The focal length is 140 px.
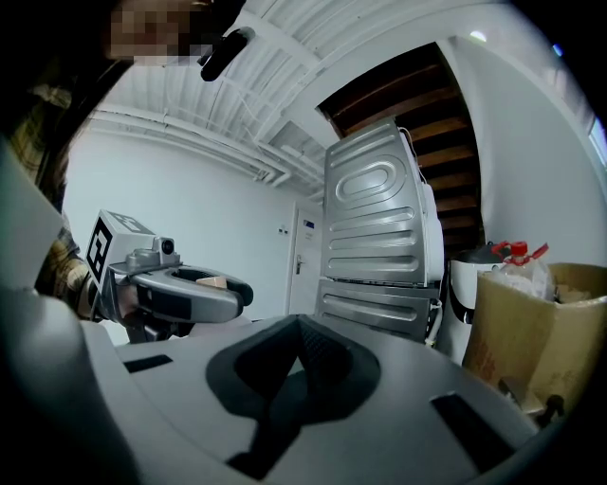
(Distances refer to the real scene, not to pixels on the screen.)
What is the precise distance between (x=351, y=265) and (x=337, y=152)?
66.1 cm

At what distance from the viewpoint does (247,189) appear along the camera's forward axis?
195.9cm

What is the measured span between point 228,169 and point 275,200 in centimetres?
86.2

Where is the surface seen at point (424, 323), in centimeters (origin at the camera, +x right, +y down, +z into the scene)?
(40.1, 25.8, 35.2)

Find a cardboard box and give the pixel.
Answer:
(531, 332)

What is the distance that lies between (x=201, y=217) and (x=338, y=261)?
5.674 feet

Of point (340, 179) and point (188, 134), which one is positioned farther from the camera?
point (188, 134)

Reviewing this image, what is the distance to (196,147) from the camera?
1.415 meters

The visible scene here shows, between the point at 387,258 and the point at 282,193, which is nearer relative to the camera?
the point at 387,258

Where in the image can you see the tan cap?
(211, 281)

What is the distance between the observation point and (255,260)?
1957 millimetres

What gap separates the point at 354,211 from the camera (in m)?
0.631

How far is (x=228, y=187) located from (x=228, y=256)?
0.954 meters

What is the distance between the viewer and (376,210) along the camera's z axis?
1.813 ft

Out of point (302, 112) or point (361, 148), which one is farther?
point (302, 112)

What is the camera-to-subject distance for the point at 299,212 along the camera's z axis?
8.264 feet

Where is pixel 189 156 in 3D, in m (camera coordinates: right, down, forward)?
(-1.510, -1.180, 1.444)

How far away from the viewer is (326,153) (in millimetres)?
827

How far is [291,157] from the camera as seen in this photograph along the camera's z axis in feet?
5.557
